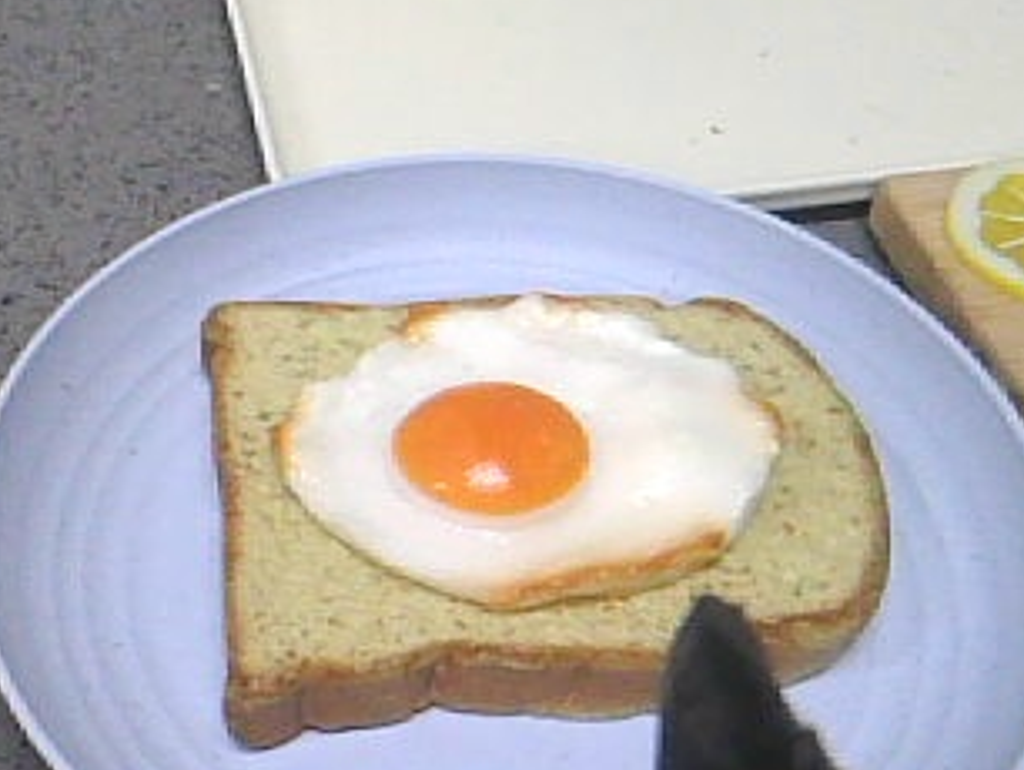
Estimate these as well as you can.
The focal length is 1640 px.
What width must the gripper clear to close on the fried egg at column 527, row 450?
10.5cm.
